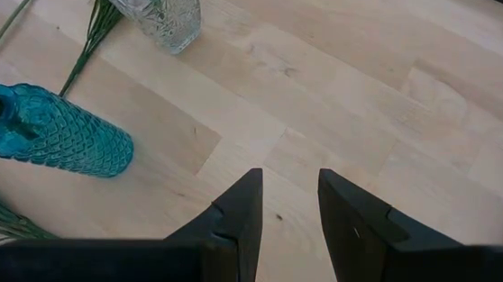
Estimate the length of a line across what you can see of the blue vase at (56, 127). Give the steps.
Actual size ≈ 5.2 cm
Opposite edges: (49, 166), (62, 98)
Size in pixels = √((62 − 49)² + (166 − 98)²) = 69 px
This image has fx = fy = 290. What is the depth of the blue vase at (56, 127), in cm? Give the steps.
Distance from the camera = focal length × actual size / size in pixels = 290 × 5.2 / 69 = 21.9 cm
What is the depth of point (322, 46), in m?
0.326
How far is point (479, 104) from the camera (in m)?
0.294
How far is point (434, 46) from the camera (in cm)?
31.6
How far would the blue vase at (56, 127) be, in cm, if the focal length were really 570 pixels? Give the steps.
Distance from the camera = focal length × actual size / size in pixels = 570 × 5.2 / 69 = 43.0 cm
